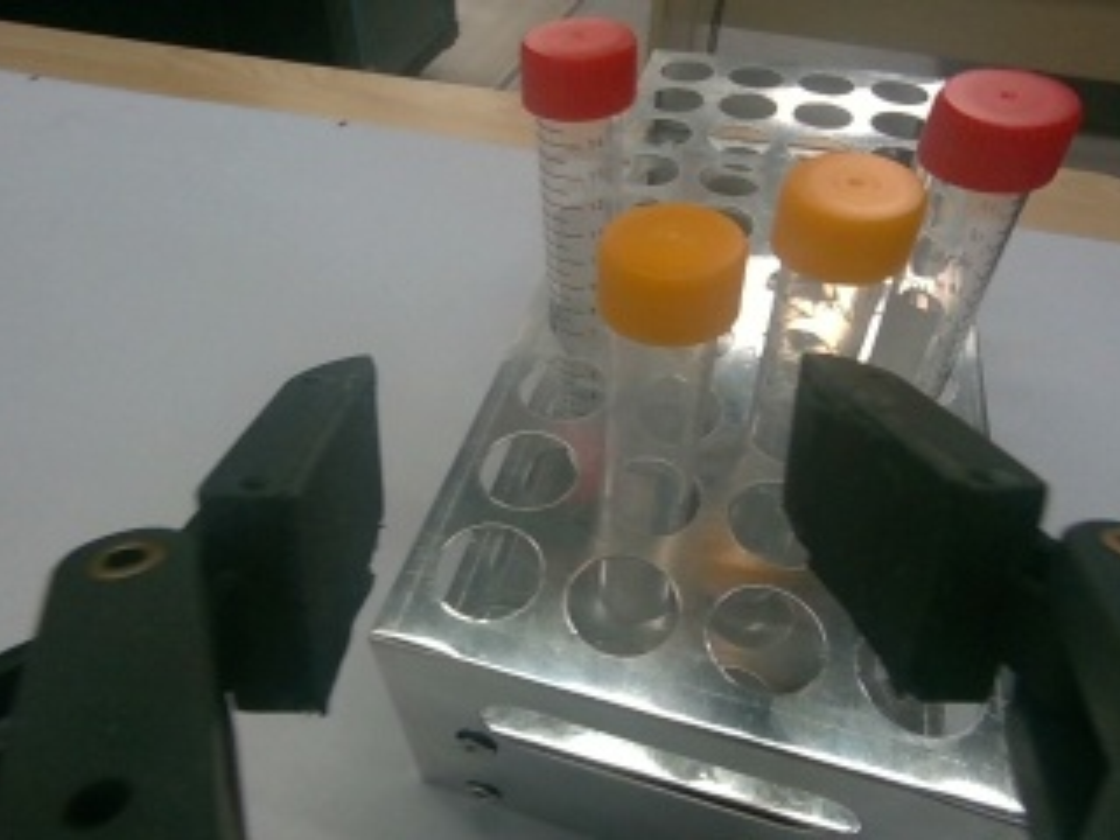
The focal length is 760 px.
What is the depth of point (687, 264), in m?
0.099
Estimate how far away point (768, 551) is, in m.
0.134
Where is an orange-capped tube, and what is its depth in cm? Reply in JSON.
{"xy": [848, 211], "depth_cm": 10.7}
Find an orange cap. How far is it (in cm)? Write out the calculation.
Location: (673, 246)
Edge pixels: (600, 274), (743, 274)
Size in the image = 743 - 600 = 143 px
Physical size ≈ 1.9 cm
Distance = focal length × physical size / size in the image = 760 × 1.9 / 143 = 10.1 cm
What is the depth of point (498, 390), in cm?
16.2
